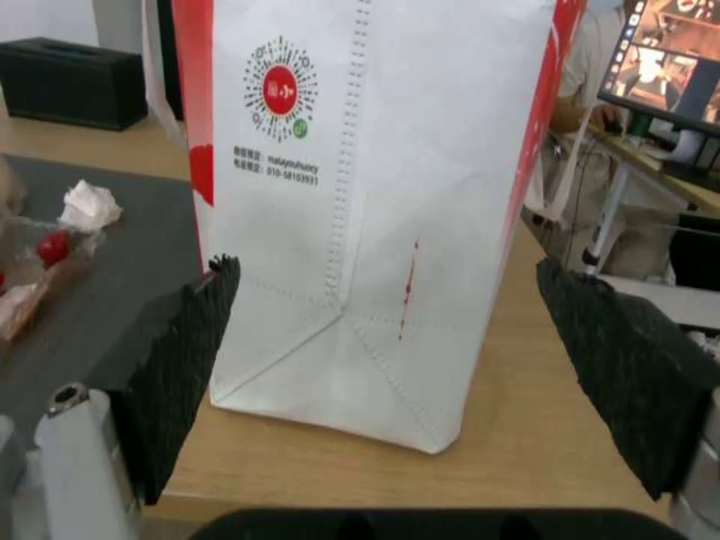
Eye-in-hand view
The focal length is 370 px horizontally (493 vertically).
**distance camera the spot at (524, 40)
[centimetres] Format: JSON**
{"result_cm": 19.9}

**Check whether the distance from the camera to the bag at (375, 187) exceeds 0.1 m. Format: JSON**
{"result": true}

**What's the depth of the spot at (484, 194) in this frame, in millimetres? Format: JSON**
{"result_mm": 224}

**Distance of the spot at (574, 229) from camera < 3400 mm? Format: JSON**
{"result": true}

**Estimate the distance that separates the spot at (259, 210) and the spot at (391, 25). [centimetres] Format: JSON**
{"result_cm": 12.0}

